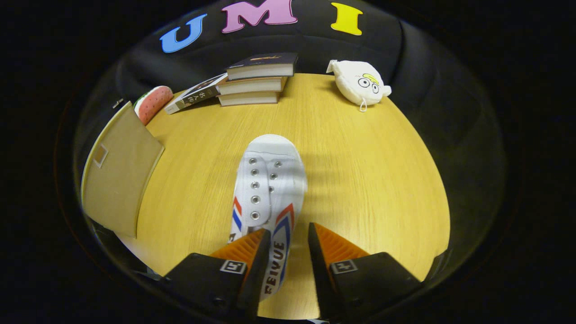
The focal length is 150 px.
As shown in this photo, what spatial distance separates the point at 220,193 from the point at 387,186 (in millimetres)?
261

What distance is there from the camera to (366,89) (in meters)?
0.282

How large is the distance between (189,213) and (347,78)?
46.5cm

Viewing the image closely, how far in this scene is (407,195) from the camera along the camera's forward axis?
18.7cm

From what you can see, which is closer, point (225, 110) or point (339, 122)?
point (339, 122)

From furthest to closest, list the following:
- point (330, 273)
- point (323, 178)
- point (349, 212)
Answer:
point (323, 178)
point (349, 212)
point (330, 273)

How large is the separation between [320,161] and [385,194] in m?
0.122

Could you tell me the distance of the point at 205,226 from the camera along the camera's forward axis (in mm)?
171

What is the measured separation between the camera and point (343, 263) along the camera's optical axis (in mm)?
67

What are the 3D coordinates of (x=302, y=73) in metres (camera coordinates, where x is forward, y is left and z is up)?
(0.558, -0.048, 0.511)

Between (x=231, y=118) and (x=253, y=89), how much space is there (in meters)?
0.096

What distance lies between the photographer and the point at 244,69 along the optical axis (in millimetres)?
256

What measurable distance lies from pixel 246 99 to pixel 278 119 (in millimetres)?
126

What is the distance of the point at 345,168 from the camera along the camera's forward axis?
221 mm

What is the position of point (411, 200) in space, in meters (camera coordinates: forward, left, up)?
(0.180, -0.201, -0.063)

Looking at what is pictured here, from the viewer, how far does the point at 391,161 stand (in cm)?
22.8

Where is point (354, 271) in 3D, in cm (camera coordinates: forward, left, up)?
(5.6, -3.5, -6.6)

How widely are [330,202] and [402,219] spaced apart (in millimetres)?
126

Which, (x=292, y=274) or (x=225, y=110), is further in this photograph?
(x=225, y=110)

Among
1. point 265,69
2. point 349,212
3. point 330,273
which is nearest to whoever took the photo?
point 330,273

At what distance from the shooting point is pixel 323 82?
42.8 cm

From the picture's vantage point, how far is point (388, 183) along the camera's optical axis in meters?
0.202

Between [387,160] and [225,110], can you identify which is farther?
[225,110]
